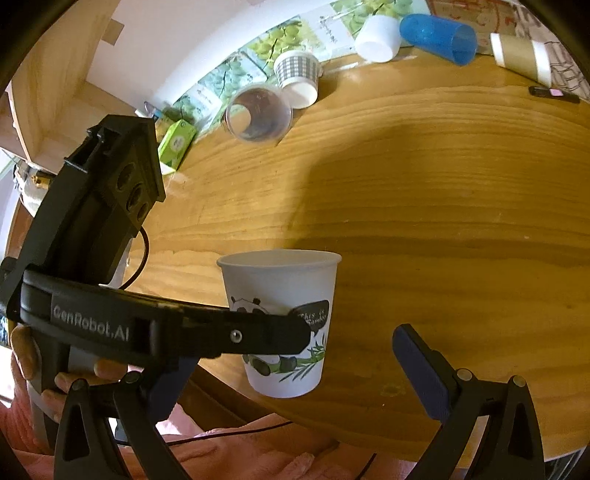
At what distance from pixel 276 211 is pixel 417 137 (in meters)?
0.166

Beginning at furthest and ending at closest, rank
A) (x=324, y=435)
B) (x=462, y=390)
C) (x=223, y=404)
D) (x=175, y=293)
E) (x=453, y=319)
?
1. (x=223, y=404)
2. (x=175, y=293)
3. (x=324, y=435)
4. (x=453, y=319)
5. (x=462, y=390)

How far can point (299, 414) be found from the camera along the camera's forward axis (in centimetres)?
16.7

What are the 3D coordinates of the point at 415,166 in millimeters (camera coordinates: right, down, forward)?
(103, -82, 171)

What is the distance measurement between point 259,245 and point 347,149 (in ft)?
0.455

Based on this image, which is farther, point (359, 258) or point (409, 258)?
point (359, 258)

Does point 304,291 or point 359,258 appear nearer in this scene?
point 304,291

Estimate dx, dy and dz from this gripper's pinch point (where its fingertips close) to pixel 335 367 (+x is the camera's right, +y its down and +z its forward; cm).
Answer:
(2.8, 4.9, 3.6)

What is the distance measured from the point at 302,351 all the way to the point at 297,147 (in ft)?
0.764

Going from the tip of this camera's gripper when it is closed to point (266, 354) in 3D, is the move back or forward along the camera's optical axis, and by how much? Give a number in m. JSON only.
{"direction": "back", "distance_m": 0.037}

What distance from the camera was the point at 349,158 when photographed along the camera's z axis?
210mm

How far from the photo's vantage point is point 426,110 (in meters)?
0.173

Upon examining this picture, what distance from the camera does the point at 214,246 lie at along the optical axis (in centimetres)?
28.9

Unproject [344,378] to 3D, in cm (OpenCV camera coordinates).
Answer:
(3.6, 9.2, 15.8)

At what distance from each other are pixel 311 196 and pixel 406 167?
0.320 ft

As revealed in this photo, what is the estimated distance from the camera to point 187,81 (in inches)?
15.33

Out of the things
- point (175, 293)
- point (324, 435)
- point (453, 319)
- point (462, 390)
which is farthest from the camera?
point (175, 293)

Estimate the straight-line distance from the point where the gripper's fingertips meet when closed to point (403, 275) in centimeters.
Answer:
8.5

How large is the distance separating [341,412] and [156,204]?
1.911 feet

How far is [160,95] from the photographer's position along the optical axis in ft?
1.408

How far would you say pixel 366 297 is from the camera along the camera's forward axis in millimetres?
168

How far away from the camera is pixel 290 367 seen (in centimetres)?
11.5

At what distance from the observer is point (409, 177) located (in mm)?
172

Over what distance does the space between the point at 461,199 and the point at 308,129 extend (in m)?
0.198

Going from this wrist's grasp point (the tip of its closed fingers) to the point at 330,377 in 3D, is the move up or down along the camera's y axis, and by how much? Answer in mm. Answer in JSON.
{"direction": "down", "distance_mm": 57}

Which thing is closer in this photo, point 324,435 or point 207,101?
point 324,435

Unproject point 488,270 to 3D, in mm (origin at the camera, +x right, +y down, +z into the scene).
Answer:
(136, 8, 121)
